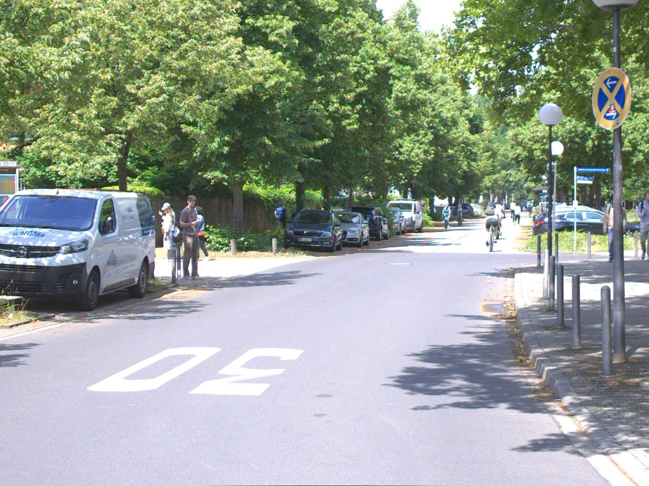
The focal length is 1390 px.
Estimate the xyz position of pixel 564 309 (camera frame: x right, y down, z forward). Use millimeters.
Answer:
(3416, 945, 19786)

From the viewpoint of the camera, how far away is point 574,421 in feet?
33.7

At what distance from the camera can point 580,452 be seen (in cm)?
871

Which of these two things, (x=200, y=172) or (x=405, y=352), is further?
(x=200, y=172)

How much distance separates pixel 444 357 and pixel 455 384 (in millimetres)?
2246

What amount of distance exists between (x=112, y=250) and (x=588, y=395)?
12297 millimetres

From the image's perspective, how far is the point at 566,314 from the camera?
63.0ft

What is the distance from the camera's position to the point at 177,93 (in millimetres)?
24907

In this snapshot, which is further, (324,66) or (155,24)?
(324,66)

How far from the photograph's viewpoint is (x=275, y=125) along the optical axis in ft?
145

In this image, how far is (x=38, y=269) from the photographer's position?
69.1 ft

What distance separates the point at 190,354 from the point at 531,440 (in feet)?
19.0

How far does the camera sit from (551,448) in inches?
358

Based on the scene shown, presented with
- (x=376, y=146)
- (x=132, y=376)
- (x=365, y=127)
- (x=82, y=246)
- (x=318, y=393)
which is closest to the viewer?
(x=318, y=393)

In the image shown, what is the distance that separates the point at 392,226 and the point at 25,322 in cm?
4698

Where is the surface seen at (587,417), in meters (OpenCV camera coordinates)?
(1.96, 1.30, 10.39)

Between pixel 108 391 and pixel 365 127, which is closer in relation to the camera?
pixel 108 391

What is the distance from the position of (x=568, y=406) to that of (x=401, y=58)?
43420mm

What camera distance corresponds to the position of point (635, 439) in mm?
9296

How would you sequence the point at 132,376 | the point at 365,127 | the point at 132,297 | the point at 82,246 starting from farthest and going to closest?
the point at 365,127, the point at 132,297, the point at 82,246, the point at 132,376

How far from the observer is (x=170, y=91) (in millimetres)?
25473

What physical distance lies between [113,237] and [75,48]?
15.4 ft

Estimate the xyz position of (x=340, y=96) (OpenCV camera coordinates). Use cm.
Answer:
(58, -541, 5166)
